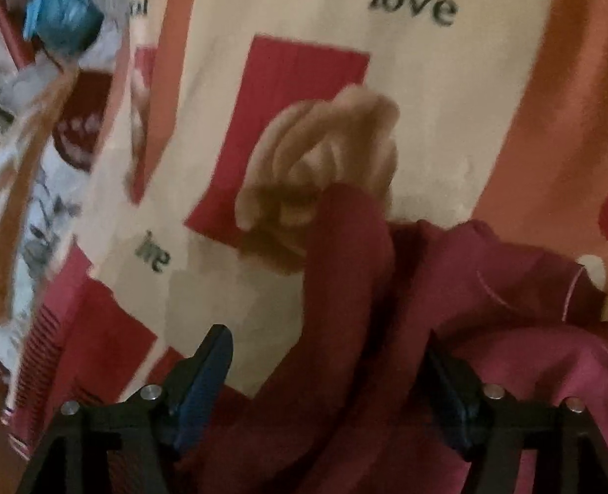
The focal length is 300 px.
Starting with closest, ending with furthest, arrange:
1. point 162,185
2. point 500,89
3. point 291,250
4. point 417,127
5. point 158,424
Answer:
point 158,424 → point 500,89 → point 417,127 → point 291,250 → point 162,185

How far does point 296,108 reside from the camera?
0.614ft

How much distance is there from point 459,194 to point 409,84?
72 mm

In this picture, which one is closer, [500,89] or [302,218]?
[500,89]

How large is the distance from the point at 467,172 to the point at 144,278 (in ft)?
0.773

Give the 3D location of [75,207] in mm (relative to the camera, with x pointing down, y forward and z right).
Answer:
(-47, 288, -273)

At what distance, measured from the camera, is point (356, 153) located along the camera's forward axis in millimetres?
181

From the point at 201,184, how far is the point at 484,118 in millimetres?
202

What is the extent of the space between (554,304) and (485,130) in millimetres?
103

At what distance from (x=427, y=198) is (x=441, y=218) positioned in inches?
0.59

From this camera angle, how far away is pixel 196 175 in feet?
0.743

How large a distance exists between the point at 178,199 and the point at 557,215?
271 mm

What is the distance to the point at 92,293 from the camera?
22.9cm

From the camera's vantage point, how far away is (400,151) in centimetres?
17.1

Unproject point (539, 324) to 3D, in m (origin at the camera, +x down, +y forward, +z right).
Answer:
(0.038, 0.113, 0.114)

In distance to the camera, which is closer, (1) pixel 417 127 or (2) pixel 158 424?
(2) pixel 158 424

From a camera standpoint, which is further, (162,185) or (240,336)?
(162,185)

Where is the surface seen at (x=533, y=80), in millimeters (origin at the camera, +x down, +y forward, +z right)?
(-90, 110, 121)

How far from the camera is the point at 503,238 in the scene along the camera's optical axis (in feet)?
0.517

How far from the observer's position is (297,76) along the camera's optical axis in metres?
0.178

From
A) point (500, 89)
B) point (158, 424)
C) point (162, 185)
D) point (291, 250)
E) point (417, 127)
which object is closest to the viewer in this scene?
point (158, 424)

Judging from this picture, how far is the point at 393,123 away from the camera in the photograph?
165 millimetres

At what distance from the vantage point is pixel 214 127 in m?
0.213
